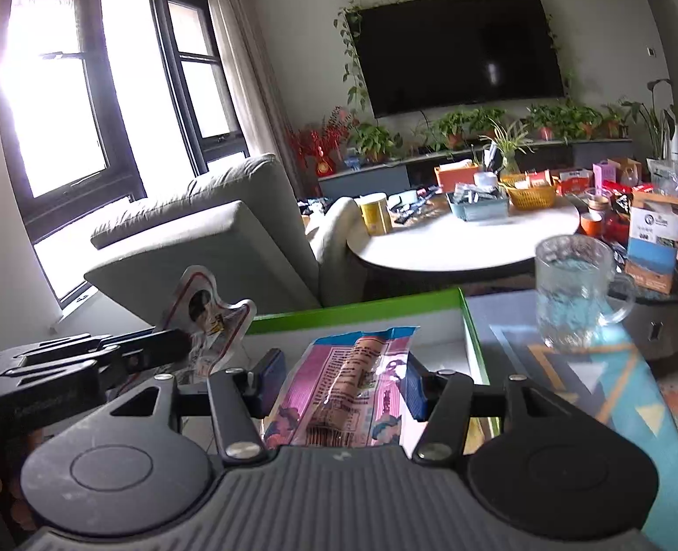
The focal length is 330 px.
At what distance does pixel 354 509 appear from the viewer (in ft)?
0.14

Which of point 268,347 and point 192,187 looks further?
point 192,187

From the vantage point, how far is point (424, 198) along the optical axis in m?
1.05

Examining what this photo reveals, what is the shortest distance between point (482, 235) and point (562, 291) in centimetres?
57.6

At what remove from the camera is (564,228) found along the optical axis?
0.71 metres

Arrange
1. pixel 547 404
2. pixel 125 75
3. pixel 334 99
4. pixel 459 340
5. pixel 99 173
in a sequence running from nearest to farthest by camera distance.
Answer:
pixel 547 404
pixel 459 340
pixel 99 173
pixel 125 75
pixel 334 99

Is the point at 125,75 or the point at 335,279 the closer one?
the point at 335,279

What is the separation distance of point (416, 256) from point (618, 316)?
0.58 metres

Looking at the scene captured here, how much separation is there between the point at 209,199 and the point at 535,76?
2.55 metres

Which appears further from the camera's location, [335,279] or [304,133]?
[304,133]

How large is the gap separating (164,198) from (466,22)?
7.993 feet

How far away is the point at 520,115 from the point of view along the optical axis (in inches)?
79.66

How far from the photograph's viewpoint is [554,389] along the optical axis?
0.24 metres

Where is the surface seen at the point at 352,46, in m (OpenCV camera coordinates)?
(0.101, -1.749, 2.047)

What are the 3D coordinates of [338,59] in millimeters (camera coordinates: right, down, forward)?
(-6, -1668, 2132)

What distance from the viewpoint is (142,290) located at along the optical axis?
0.72 m

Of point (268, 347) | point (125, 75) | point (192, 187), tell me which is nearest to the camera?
point (268, 347)

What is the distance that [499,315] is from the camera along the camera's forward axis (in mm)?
364

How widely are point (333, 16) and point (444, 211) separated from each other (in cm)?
205.2

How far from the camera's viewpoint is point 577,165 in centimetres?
191.0

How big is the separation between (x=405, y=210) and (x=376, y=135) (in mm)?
1412

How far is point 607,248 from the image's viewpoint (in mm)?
240

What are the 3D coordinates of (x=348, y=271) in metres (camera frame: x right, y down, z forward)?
(0.029, -0.013, 0.967)
